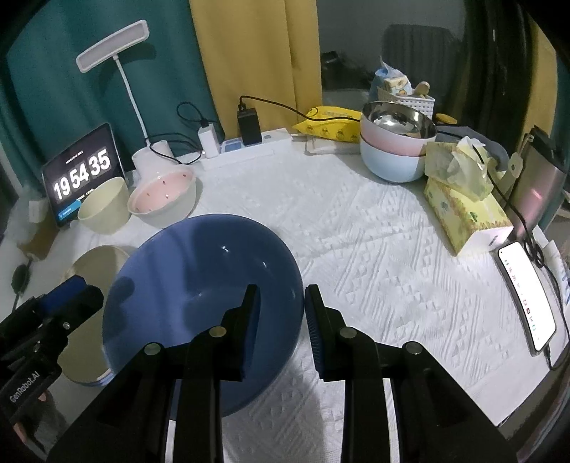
Input: farther from camera: the stacked bowls located at (395, 150) or the spot at pixel (439, 143)?
Output: The stacked bowls located at (395, 150)
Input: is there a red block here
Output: No
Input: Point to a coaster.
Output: Coaster not found
